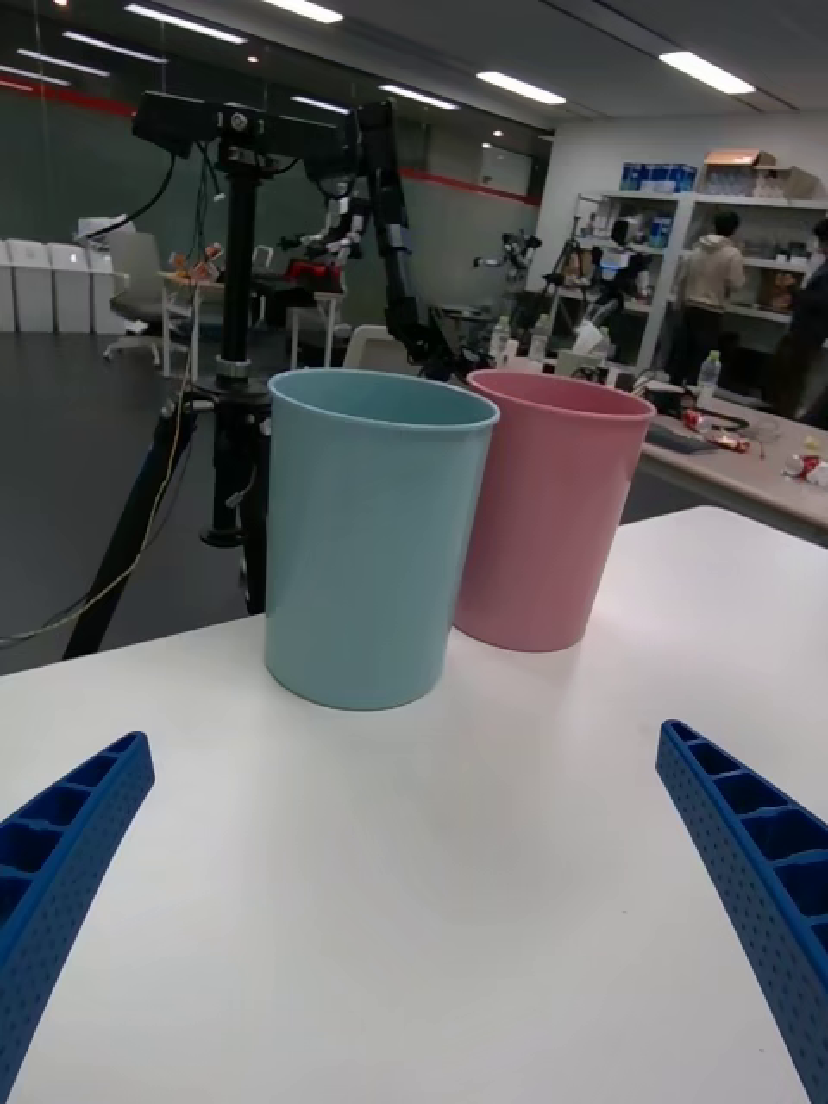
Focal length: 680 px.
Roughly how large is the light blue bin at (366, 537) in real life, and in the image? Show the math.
Physical size ≈ 26.8 cm
Edges: (377, 710), (384, 374)
Apparent size = √((384 - 377)² + (710 - 374)²) = 336 px
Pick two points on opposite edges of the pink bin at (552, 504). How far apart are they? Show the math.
Physical size ≈ 27.1 cm
Edges: (483, 643), (566, 376)
Apparent size = √((566 - 483)² + (643 - 376)²) = 280 px
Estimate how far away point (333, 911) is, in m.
0.348
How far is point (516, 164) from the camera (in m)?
7.093
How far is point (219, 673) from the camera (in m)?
0.526
